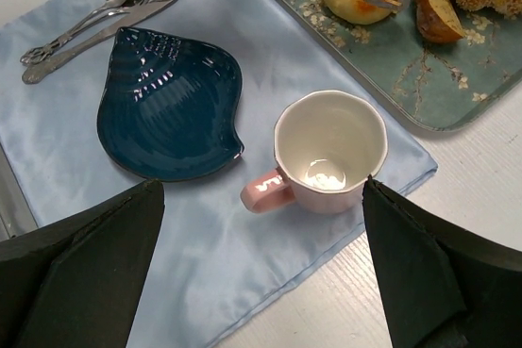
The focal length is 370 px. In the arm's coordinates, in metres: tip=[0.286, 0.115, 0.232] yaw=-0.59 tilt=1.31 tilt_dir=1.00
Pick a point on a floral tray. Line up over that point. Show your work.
Floral tray: pixel (467, 90)
Spot straight below the gripper: (283, 258)
Error right in the image: about 0.198 m
Error up in the image: about 0.173 m
Image right, in the arm's axes = (cos(yaw), sin(yaw)) = (cos(-0.59), sin(-0.59)) = (0.831, -0.556)
Image up, in the arm's axes = (-sin(yaw), cos(yaw)) = (0.556, 0.831)
Move = error right * image right + error up * image up = 0.198 * (0.831, -0.556) + 0.173 * (0.556, 0.831) = (0.261, 0.034) m
Goal = tip + move = (0.286, 0.115) + (0.261, 0.034) = (0.547, 0.149) m
Length of the move = sqrt(0.261^2 + 0.034^2) = 0.263 m
Lined up to begin with (within 0.02 m)? 0.263 >= 0.02, so no
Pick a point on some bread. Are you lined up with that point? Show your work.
Bread: pixel (439, 14)
Spot straight below the gripper: (283, 258)
Error right in the image: about 0.160 m
Error up in the image: about 0.231 m
Image right, in the arm's axes = (cos(yaw), sin(yaw)) = (cos(-0.59), sin(-0.59)) = (0.831, -0.556)
Image up, in the arm's axes = (-sin(yaw), cos(yaw)) = (0.556, 0.831)
Move = error right * image right + error up * image up = 0.160 * (0.831, -0.556) + 0.231 * (0.556, 0.831) = (0.261, 0.103) m
Goal = tip + move = (0.286, 0.115) + (0.261, 0.103) = (0.547, 0.218) m
Length of the move = sqrt(0.261^2 + 0.103^2) = 0.281 m
Lined up (within 0.02 m)? 0.281 >= 0.02, so no
